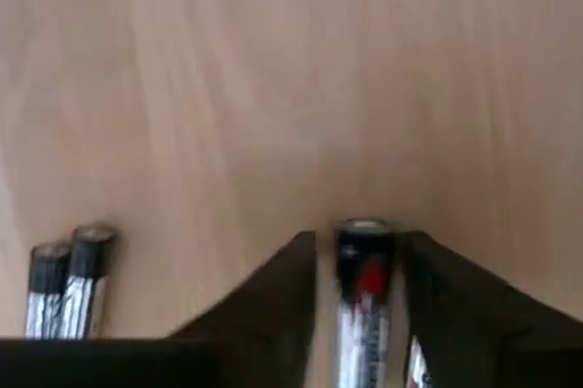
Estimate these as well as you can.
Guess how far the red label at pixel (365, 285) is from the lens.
In this image, the depth of the red label at pixel (365, 285) is roughly 3.8 inches.
